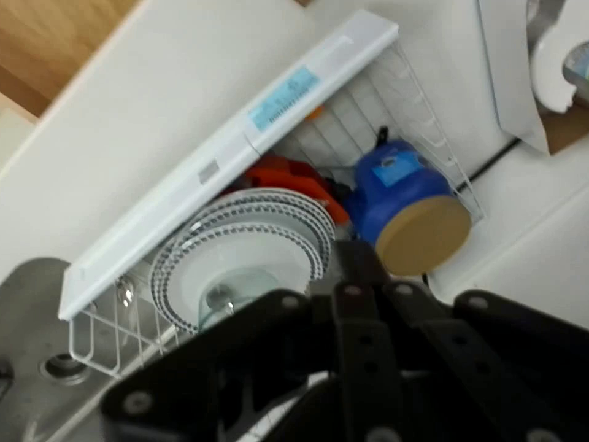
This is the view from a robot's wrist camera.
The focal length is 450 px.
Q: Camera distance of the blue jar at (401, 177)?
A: around 26.4 inches
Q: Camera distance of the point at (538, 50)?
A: around 25.2 inches
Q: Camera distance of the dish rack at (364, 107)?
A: around 28.8 inches
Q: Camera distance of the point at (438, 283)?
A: around 32.1 inches
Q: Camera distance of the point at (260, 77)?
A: around 25.7 inches
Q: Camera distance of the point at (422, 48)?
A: around 28.0 inches
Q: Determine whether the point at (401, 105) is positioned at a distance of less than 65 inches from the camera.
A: yep
